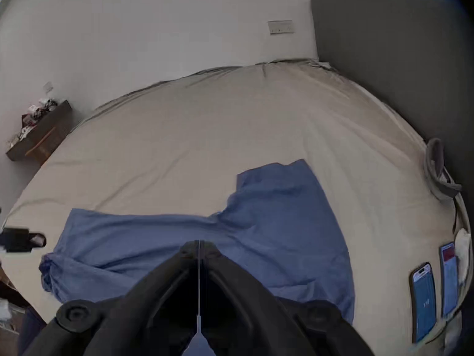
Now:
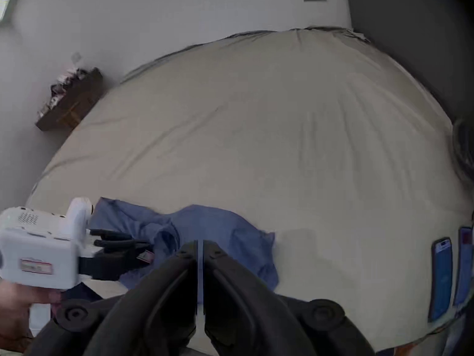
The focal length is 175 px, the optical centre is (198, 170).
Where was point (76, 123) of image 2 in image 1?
[45, 158]
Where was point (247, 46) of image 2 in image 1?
[213, 83]
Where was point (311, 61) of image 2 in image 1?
[276, 97]
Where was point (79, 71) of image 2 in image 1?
[50, 102]
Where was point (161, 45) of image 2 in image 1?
[130, 80]
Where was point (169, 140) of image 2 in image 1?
[130, 190]
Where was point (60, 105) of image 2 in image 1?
[30, 137]
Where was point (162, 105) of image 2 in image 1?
[126, 149]
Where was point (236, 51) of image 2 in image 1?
[202, 89]
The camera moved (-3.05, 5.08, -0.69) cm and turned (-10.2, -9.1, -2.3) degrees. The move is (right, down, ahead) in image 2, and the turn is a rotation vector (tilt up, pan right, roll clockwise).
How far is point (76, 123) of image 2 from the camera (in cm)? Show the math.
Match in image 1: (45, 158)
Lens distortion: too large to triangulate
Depth ≈ 135.0 cm
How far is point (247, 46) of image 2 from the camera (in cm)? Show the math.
Match in image 1: (213, 83)
Lens distortion: too large to triangulate
Depth ≈ 78.2 cm
